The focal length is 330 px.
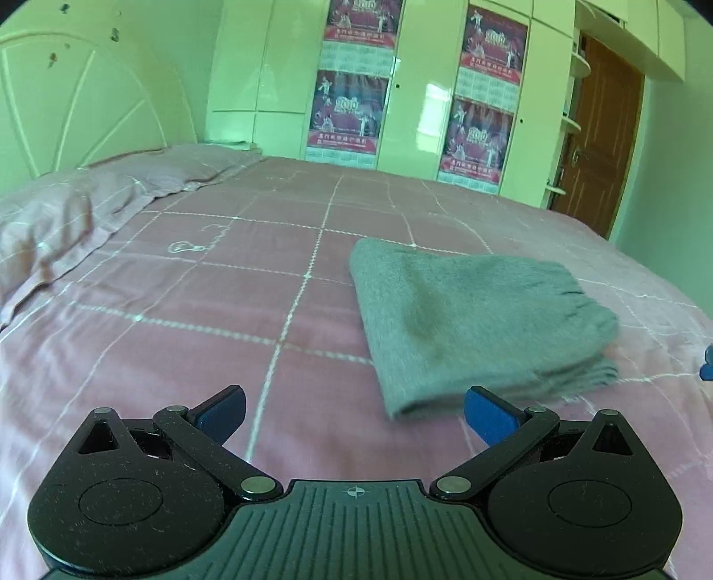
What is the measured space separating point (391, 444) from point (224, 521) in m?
0.201

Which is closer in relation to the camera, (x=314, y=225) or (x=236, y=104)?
(x=314, y=225)

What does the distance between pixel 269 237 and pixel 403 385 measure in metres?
0.368

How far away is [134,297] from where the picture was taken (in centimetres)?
34.4

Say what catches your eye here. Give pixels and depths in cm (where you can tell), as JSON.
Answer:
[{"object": "grey pants", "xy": [473, 321], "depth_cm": 34.2}, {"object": "pink pillow", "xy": [67, 214]}, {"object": "brown door", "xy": [602, 147], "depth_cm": 194.2}, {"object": "pink checked bedspread", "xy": [223, 286], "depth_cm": 39.1}]

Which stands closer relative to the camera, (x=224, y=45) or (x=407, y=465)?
(x=407, y=465)

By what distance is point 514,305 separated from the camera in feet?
1.201

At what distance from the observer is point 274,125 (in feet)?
5.196

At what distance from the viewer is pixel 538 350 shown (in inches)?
12.01

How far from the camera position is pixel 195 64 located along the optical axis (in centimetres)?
115.6

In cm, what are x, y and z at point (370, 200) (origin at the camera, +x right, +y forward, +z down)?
(3.9, 83.1, -28.6)

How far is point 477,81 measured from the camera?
1.449m

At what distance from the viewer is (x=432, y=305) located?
347mm

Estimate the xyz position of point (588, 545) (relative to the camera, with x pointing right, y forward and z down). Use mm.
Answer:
(41, 36, 40)

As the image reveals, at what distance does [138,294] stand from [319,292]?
23.0 centimetres

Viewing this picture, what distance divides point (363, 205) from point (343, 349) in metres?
0.531

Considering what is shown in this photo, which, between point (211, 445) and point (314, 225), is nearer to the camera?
point (211, 445)

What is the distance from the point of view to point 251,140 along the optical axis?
63.86 inches
